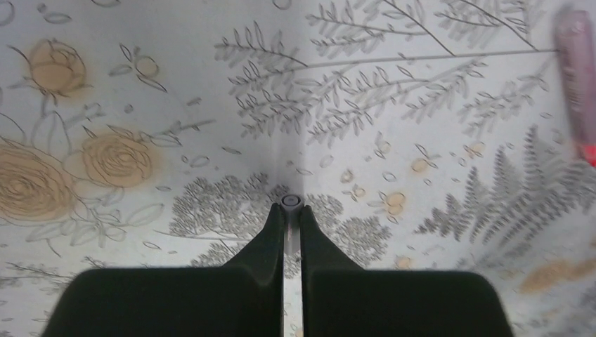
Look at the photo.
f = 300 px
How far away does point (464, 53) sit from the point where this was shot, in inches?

5.2 in.

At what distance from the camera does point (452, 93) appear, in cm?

14.3 cm.

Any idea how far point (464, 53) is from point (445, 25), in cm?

1.7 cm.

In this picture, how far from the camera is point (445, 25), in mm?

125 mm.

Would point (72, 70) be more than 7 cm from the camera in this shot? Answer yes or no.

Yes.

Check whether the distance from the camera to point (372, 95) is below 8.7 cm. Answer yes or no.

No.

